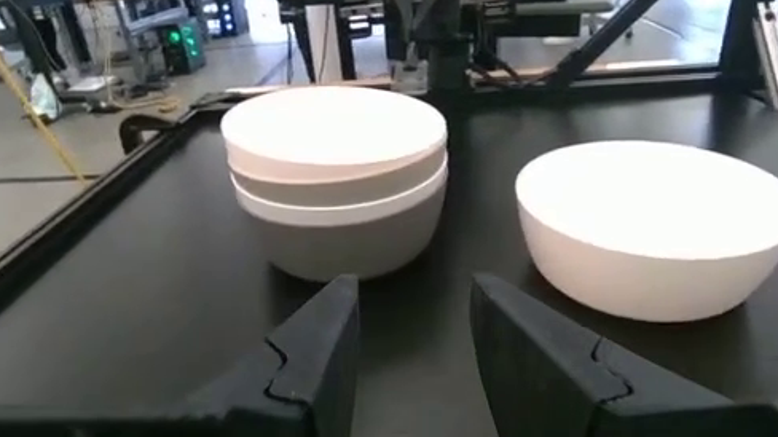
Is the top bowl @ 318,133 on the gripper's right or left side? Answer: left
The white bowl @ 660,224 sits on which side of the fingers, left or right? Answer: right
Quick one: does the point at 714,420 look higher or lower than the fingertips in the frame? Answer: lower
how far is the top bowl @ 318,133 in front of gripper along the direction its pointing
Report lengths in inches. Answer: around 9.8 in
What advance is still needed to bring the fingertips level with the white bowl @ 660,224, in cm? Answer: around 25.4 cm
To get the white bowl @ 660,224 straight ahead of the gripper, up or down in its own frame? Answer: down
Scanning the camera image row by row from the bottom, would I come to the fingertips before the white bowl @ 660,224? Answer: yes
